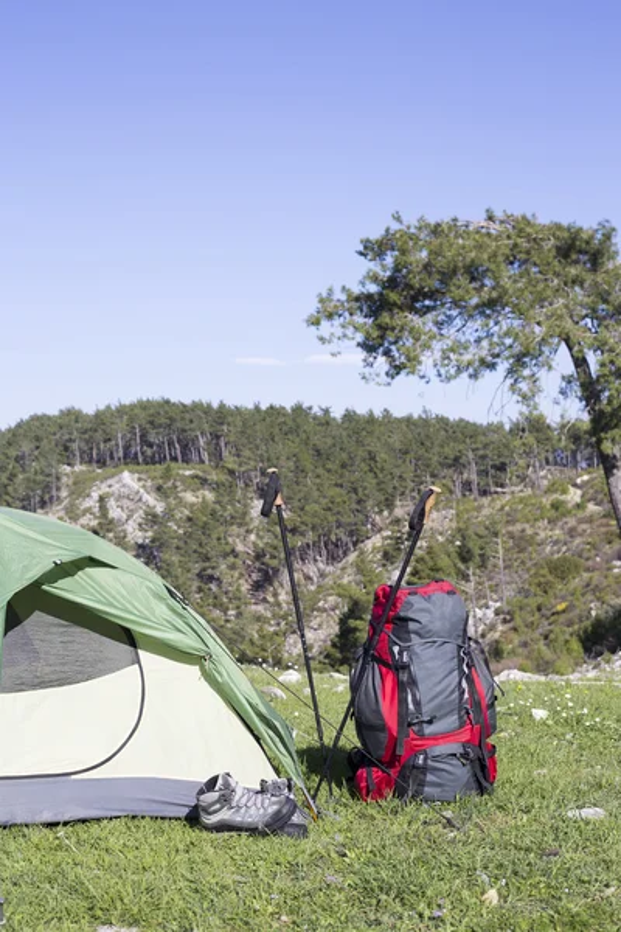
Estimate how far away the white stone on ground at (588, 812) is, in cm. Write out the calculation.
Edge pixels: (567, 813), (605, 813)
Real size ≈ 24.0 cm
Apparent size = 605 − 567 = 38 px
Focal length ≈ 900 px
Distance = focal length × real size ÷ apparent size = 900 × 24.0 ÷ 38 = 568.4 cm
